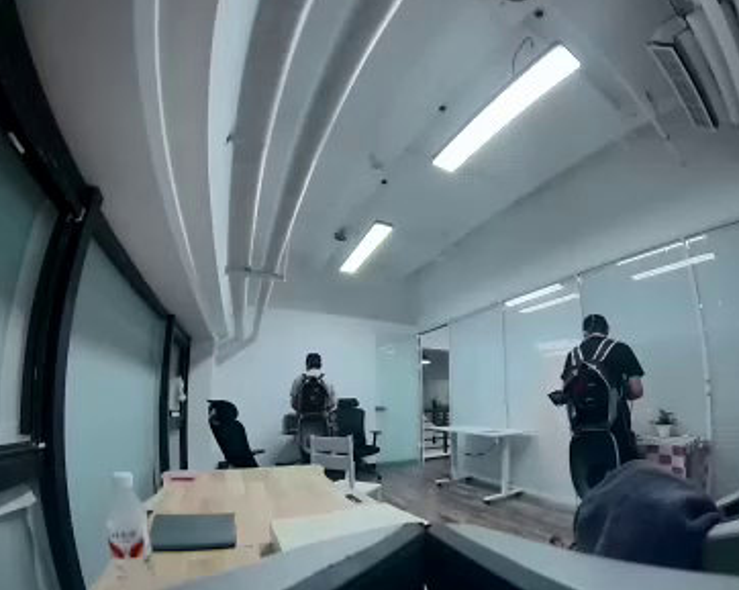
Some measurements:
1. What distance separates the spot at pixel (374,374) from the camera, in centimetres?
around 492.5 cm
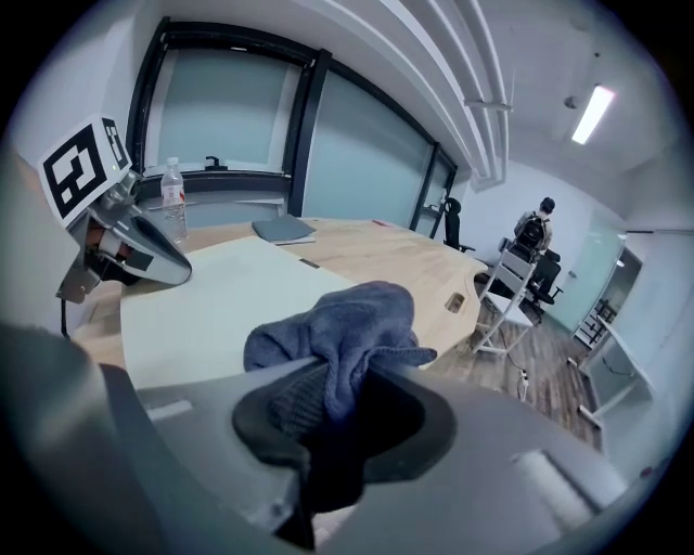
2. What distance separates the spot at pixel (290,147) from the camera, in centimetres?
around 80.3 cm
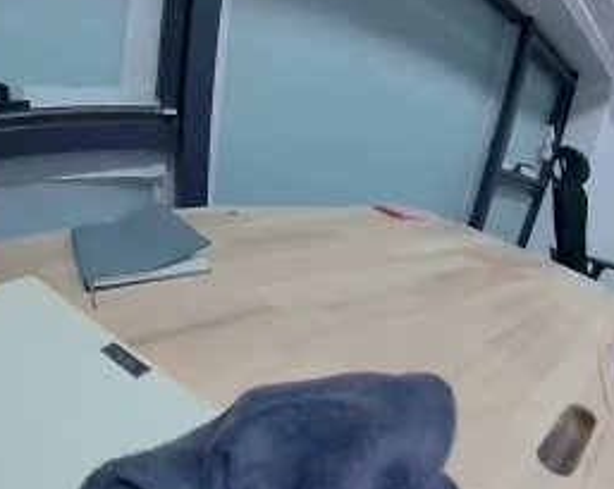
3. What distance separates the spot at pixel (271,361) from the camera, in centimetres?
around 28.6 cm
